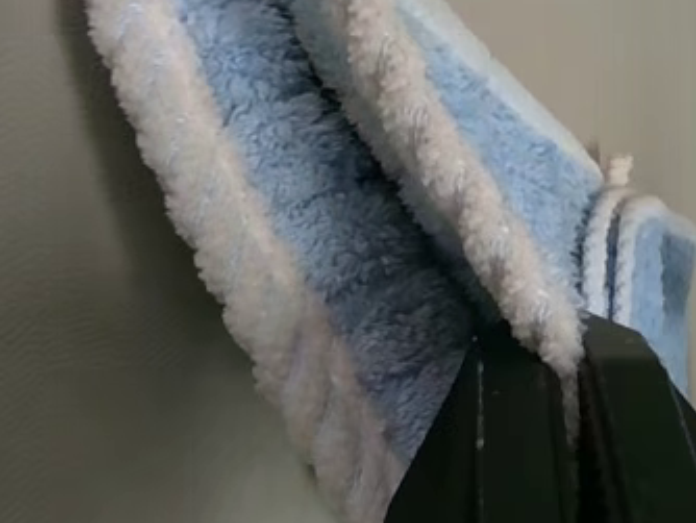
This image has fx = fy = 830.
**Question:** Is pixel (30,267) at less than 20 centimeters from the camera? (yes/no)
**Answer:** Yes.

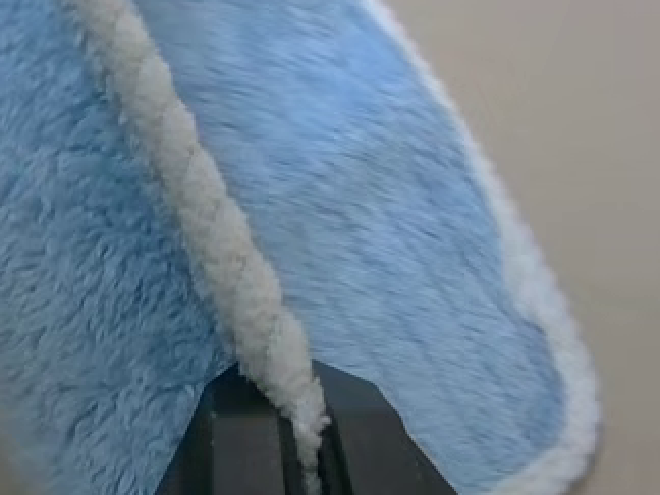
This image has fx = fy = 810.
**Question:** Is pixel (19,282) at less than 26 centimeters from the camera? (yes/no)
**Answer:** Yes.

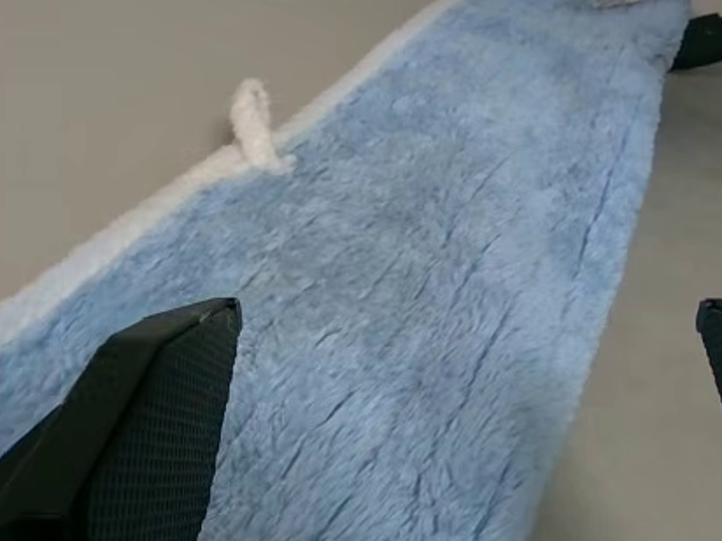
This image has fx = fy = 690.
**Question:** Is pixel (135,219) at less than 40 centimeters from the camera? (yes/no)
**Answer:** Yes.

